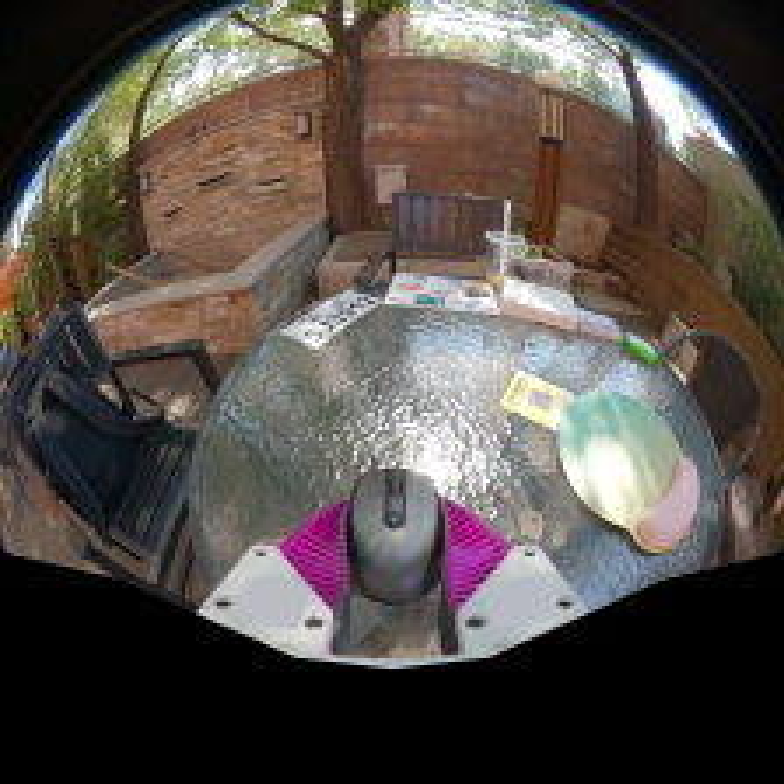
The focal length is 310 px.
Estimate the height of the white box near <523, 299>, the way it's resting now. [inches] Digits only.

1.3

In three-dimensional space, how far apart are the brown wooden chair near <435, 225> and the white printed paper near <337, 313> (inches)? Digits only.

33.6

